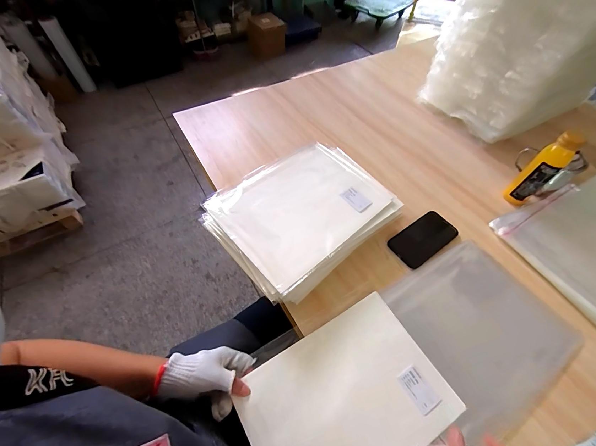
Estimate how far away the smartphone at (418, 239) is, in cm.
60.0
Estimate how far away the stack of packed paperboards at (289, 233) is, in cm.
57.8
